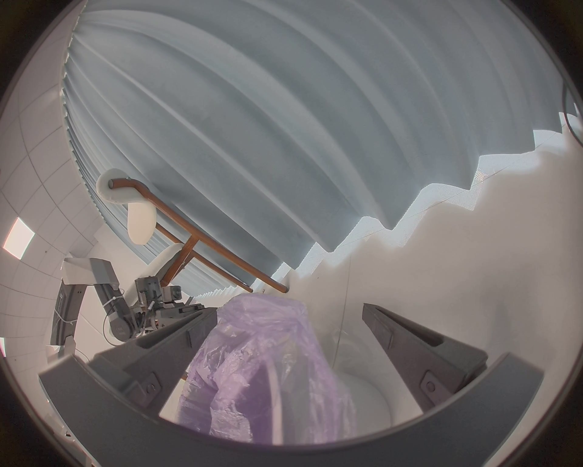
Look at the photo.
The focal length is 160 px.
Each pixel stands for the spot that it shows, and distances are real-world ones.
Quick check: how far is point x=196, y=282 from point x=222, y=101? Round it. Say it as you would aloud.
one hundred seventy-eight centimetres
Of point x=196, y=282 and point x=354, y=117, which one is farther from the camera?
point x=196, y=282
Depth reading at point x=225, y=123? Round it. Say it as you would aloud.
thirty-two centimetres
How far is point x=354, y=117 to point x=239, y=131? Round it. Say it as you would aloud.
twenty-seven centimetres
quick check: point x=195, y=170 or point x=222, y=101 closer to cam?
point x=222, y=101
